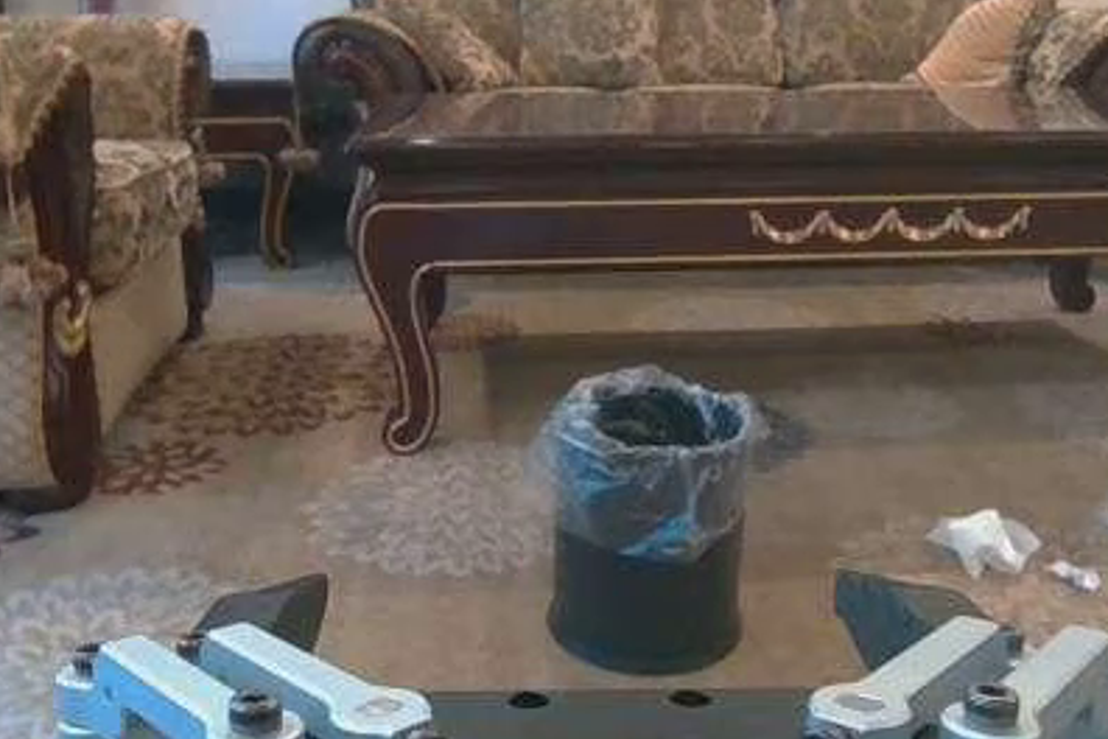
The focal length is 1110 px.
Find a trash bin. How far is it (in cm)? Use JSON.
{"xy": [644, 452], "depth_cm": 113.0}
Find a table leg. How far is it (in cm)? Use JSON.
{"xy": [1078, 298], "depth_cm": 257.1}
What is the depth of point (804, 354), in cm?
227.8
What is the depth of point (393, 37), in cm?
276.6
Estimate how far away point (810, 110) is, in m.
1.944
